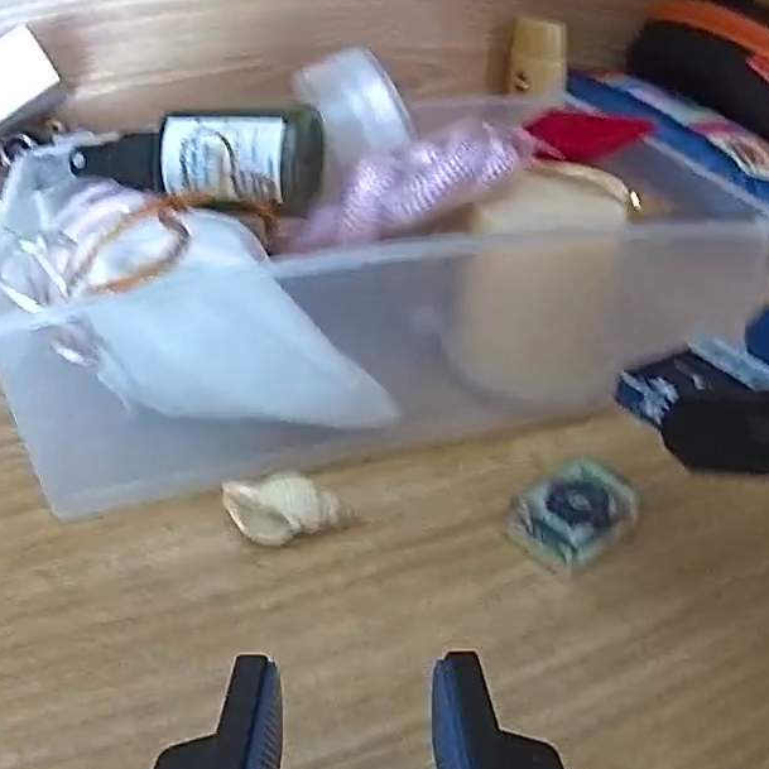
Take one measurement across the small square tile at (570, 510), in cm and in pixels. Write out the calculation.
Physical span: about 2.8 cm
Edge pixels: (541, 478), (605, 550)
Span in the image = sqrt((605 - 541)^2 + (550 - 478)^2) = 96 px
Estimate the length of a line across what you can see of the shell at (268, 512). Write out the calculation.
Physical span: about 3.2 cm
Edge pixels: (229, 520), (338, 499)
Span in the image = sqrt((338 - 229)^2 + (520 - 499)^2) = 111 px
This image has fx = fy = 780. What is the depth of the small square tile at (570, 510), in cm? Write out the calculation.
Depth = focal length * physical span / span in the image = 780 * 2.8 / 96 = 22.8 cm
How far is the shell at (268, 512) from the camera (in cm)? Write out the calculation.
Depth = focal length * physical span / span in the image = 780 * 3.2 / 111 = 22.5 cm
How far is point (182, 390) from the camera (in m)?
0.211
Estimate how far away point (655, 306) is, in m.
0.237
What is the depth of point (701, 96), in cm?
39.4
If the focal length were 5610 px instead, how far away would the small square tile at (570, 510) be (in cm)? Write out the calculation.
Depth = focal length * physical span / span in the image = 5610 * 2.8 / 96 = 163.6 cm
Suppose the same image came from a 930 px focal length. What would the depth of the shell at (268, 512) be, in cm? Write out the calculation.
Depth = focal length * physical span / span in the image = 930 * 3.2 / 111 = 26.8 cm
